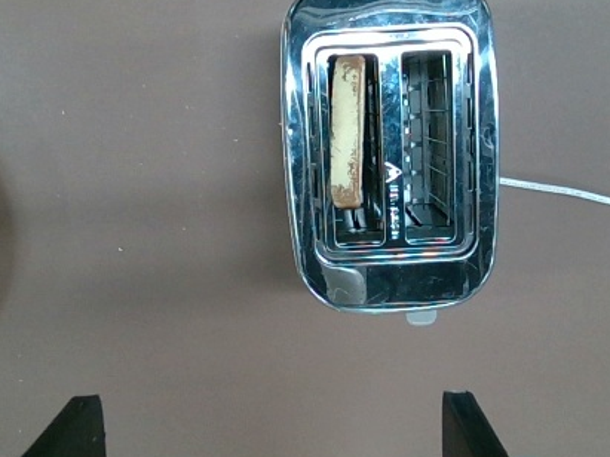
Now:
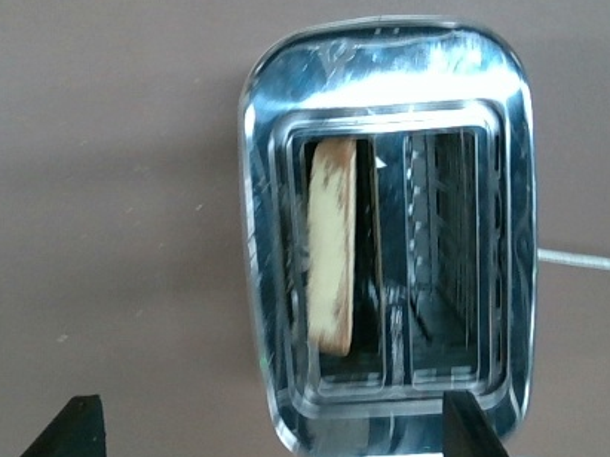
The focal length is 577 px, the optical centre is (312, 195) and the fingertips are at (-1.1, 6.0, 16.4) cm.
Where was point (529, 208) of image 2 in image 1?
[492, 111]
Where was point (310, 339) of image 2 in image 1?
[330, 199]
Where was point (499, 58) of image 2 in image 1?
out of view
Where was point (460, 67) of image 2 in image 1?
[442, 3]
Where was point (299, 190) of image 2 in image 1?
[323, 96]
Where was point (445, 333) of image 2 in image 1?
[432, 222]
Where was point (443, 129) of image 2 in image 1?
[429, 53]
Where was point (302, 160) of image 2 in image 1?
[325, 73]
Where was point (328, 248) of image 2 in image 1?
[345, 122]
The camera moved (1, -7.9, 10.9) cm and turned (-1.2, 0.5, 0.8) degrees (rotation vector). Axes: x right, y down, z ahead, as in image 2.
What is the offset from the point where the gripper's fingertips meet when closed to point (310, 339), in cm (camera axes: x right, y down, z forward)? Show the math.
In image 1: (330, 199)
Lens distortion: small
Corrected for the turn = (330, 199) rotated by (1.2, -0.5, -0.8) degrees = (325, 187)
Parallax in y = 187 - 339 = -152 px
Pixels from centre = 187 - 195 = -8 px
Depth = (focal length × move down - pixels from centre × move ahead) / parallax = (577 × (-7.9) - (-8) × 10.9) / (-152) = (-4558.3 - (-87.2)) / (-152) = -4471.1 / (-152) = 29.4 cm
Right of the camera = (x - centre x) × depth / focal length = (310 - 312) × 29.4 / 577 = -0.1 cm
Down from the camera = (y - centre y) × depth / focal length = (339 - 195) × 29.4 / 577 = 7.3 cm
From the fingertips = (right, down, depth) - fingertips = (-0.1, 7.3, 29.4) - (-1.1, 6.0, 16.4) = (1.0, 1.3, 13.0) cm
Between the fingers? no
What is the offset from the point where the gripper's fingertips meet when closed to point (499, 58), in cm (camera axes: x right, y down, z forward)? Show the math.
In image 1: out of view, so can't triangulate
Depth by eye ≈ 28.4 cm
Right of the camera = (x - centre x) × depth / focal length = (499 - 312) × 28.4 / 577 = 9.2 cm
Down from the camera = (y - centre y) × depth / focal length = (58 - 195) × 28.4 / 577 = -6.7 cm
From the fingertips = (right, down, depth) - fingertips = (9.2, -6.7, 28.4) - (-1.1, 6.0, 16.4) = (10.3, -12.7, 12.0) cm
Between the fingers? no
